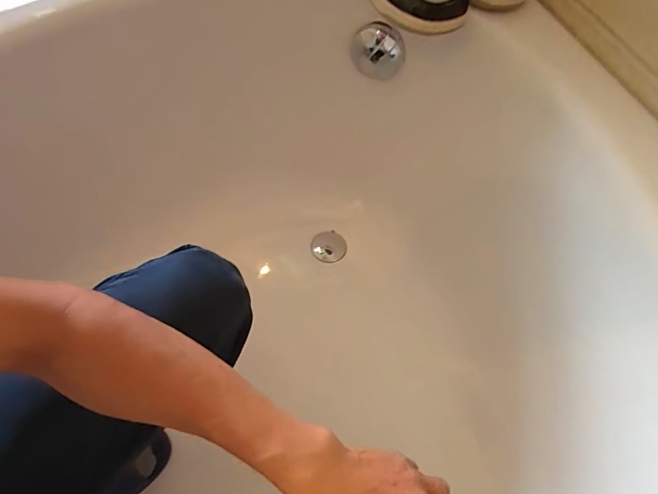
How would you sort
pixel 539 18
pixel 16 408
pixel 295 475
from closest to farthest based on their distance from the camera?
1. pixel 295 475
2. pixel 16 408
3. pixel 539 18

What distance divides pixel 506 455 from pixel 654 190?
17.20 inches

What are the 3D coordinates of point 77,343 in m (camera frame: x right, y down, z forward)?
(-0.183, 0.070, 0.284)

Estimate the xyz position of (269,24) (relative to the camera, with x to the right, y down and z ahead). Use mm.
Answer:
(-98, -364, 641)

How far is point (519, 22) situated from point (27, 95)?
693mm

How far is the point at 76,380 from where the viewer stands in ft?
0.96

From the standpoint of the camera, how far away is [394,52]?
1.826ft

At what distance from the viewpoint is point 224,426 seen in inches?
11.40

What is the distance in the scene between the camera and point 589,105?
0.53m

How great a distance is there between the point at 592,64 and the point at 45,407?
2.320 feet

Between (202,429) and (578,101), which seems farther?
(578,101)

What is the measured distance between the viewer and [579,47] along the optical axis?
48.6 cm

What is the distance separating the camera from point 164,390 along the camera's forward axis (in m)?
0.29

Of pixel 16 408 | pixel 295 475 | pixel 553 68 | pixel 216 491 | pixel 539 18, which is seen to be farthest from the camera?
pixel 216 491

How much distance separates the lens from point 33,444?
32.9 cm

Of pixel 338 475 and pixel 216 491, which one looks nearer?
pixel 338 475

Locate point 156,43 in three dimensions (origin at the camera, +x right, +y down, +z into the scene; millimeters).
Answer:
(-265, -312, 600)

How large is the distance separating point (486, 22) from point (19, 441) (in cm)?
66.0

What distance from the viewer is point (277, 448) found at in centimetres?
29.1

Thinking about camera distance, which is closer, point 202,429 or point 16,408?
point 202,429

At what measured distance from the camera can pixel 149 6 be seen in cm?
52.1

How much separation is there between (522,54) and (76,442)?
0.66 m

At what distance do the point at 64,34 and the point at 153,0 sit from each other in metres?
0.13
